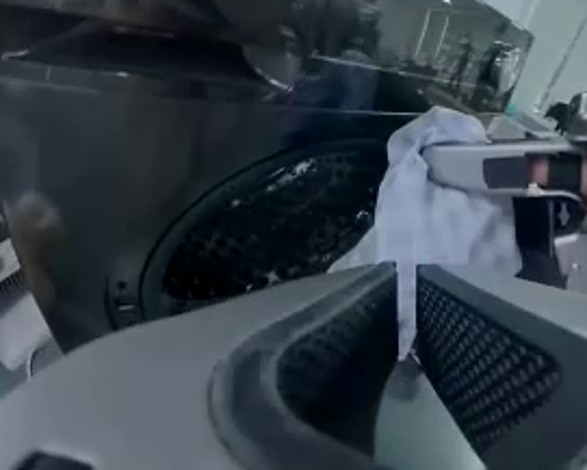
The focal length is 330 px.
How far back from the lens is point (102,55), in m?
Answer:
0.159 m
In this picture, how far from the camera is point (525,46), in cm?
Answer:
30.8 cm
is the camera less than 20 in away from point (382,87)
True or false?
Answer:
true
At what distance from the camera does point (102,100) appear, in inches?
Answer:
7.0 in
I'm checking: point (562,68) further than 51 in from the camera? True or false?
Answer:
true
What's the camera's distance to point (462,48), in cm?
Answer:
25.7 cm
